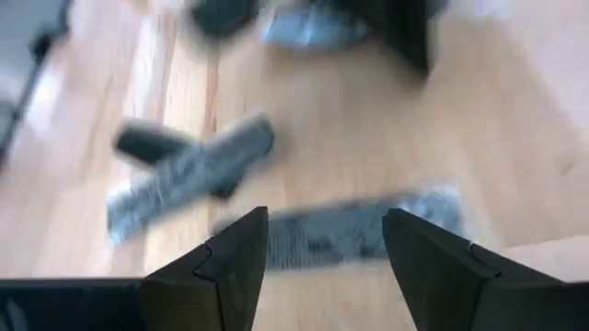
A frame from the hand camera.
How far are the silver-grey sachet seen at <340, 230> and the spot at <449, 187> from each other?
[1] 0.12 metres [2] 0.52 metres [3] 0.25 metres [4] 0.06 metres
4
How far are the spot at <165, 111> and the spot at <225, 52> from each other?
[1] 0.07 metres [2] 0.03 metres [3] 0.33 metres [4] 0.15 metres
1
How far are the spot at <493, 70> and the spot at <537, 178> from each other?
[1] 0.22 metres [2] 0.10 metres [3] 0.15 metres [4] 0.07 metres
4
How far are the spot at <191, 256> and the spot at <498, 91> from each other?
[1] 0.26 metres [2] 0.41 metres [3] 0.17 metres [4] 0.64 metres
3
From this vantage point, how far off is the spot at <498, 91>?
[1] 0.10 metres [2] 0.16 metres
2
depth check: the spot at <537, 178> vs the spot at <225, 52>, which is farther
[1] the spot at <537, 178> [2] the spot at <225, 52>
2
